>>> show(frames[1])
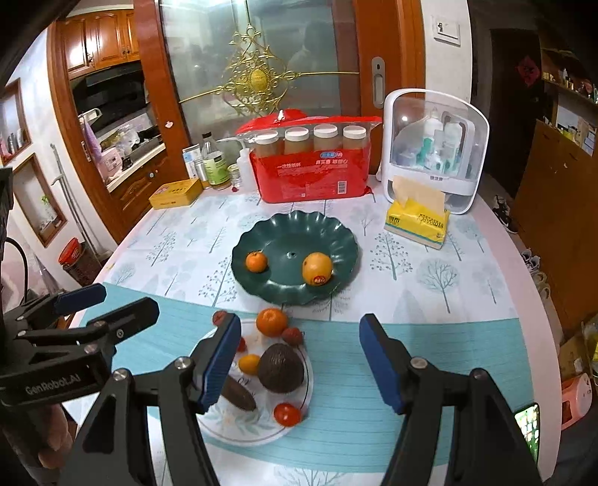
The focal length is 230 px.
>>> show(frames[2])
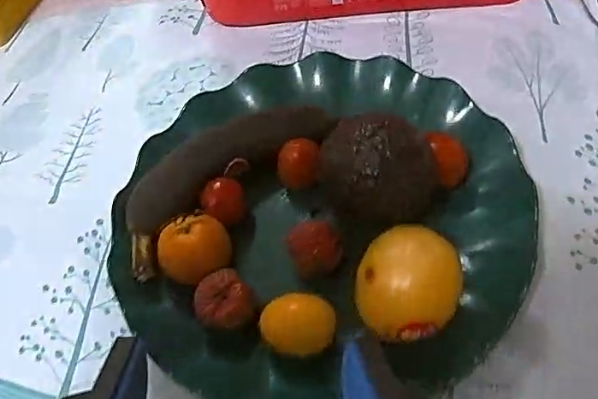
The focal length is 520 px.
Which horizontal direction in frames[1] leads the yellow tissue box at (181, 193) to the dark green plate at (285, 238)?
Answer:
Right.
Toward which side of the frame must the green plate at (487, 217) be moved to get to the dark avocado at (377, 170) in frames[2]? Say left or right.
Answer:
Left.
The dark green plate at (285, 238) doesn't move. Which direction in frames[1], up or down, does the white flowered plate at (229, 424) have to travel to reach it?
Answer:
Up.
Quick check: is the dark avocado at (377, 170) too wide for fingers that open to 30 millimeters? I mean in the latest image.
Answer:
Yes.
